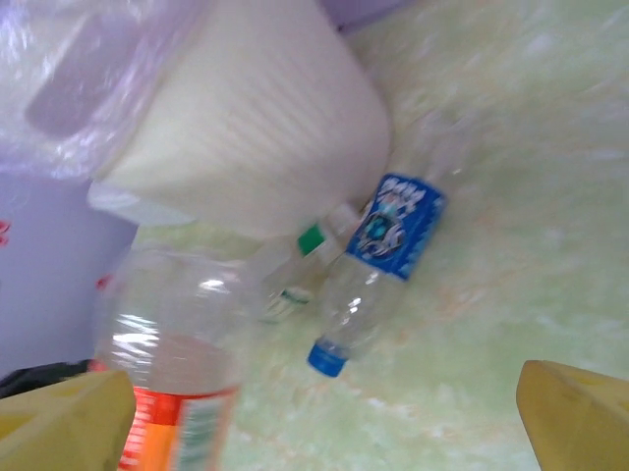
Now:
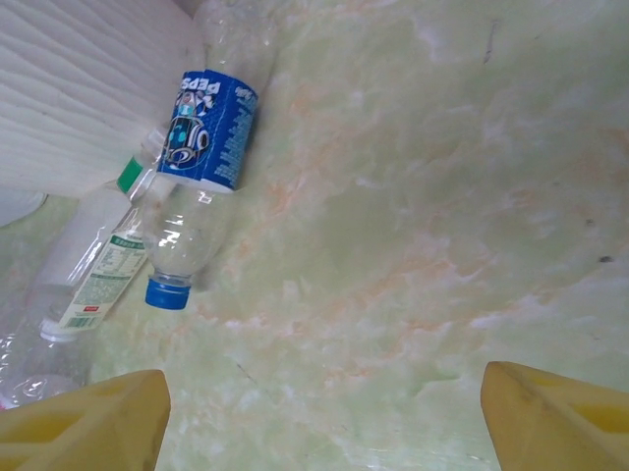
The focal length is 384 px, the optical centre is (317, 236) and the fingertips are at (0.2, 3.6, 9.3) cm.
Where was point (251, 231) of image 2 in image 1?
[412, 323]
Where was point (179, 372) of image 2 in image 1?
[310, 426]
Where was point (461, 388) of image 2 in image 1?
out of view
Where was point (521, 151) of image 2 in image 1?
out of view
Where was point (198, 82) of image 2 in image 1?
[404, 187]
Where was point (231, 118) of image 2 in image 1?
[424, 224]
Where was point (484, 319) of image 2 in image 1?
out of view
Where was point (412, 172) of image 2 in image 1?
[604, 330]
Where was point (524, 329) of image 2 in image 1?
out of view
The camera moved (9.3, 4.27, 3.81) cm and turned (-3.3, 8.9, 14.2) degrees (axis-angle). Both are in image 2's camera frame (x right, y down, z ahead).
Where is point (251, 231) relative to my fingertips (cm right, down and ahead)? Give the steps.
Same point in image 1: (412, 323)
Lens distortion: small
With the camera's turn undone = (412, 323) rotated by (3.3, -8.9, -14.2) degrees = (365, 280)
Shift in x = 365 - 251 = 114 px
Pixels from centre = 365 - 317 = 48 px
Depth = (focal length * move right - pixels from centre * move ahead) / shift = (384 * 9.3 - 48 * 3.81) / 114 = (3571.2 - 182.88) / 114 = 3388.32 / 114 = 29.7 cm
Right of the camera = (x - centre x) * depth / focal length = (251 - 317) * 29.7 / 384 = -5.1 cm
Down from the camera = (y - centre y) * depth / focal length = (231 - 236) * 29.7 / 384 = -0.4 cm
Offset = (right, down, depth) - fingertips = (-5.1, -0.4, 29.7) - (0.2, 3.6, 9.3) = (-5.3, -4.0, 20.4) cm
Would closing now pinch that exact spot? no
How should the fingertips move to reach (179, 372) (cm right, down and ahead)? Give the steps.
Same point in image 1: (310, 426)
Lens distortion: small
With the camera's turn undone = (310, 426) rotated by (3.3, -8.9, -14.2) degrees = (295, 404)
Shift in x = 295 - 179 = 116 px
Pixels from centre = 295 - 317 = -22 px
Depth = (focal length * move right - pixels from centre * move ahead) / shift = (384 * 9.3 - (-22) * 3.81) / 116 = (3571.2 - (-83.82)) / 116 = 3655.02 / 116 = 31.5 cm
Right of the camera ≈ -11.4 cm
Down from the camera ≈ 11.3 cm
Offset = (right, down, depth) - fingertips = (-11.4, 11.3, 31.5) - (0.2, 3.6, 9.3) = (-11.6, 7.7, 22.2) cm
Would closing now pinch that exact spot? no
